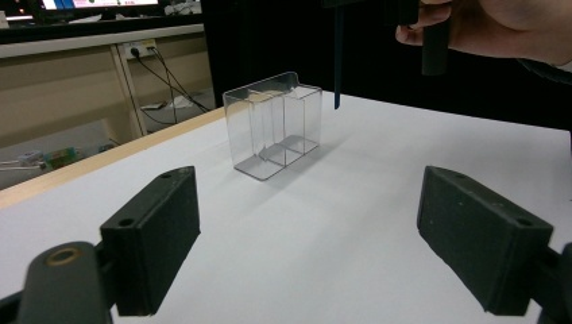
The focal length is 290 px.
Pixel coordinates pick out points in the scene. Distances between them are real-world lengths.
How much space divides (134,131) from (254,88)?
5.143 ft

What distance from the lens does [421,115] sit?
547 millimetres

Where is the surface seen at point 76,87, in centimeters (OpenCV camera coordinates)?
(-101.9, -36.4, 141.0)

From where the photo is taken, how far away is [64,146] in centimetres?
184.4

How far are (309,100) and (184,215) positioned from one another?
1.059ft

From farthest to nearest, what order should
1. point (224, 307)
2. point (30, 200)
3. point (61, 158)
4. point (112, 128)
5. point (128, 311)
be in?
point (112, 128)
point (61, 158)
point (30, 200)
point (224, 307)
point (128, 311)

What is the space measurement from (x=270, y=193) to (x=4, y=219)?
0.29 m

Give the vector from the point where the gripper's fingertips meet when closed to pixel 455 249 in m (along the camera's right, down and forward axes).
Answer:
(0.039, 0.017, -0.031)

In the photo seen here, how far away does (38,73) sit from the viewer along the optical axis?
1291mm

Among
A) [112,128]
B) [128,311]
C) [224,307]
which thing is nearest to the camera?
[128,311]

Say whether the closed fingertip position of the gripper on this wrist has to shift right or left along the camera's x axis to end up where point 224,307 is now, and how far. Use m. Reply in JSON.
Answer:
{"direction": "left", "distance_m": 0.056}

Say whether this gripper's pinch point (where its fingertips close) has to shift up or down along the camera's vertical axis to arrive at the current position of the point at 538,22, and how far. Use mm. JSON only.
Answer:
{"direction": "up", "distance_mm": 127}

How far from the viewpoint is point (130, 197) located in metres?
0.35

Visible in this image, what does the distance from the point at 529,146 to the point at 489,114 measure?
481mm

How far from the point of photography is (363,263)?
0.25 m

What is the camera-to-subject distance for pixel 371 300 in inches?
8.78

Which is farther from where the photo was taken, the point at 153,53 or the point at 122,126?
the point at 122,126

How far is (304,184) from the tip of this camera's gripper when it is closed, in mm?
248

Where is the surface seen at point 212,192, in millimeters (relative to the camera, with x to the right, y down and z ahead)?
(-88, 36, 351)

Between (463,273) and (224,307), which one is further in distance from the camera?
(224,307)

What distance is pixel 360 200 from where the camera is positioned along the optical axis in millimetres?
330

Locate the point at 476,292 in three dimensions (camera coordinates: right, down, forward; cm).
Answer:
(5.0, 3.4, 7.5)

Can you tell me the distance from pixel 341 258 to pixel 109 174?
32.2 cm

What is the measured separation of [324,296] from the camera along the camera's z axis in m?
0.23

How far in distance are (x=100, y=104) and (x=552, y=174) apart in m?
1.76

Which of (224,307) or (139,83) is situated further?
(139,83)

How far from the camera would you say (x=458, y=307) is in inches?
8.53
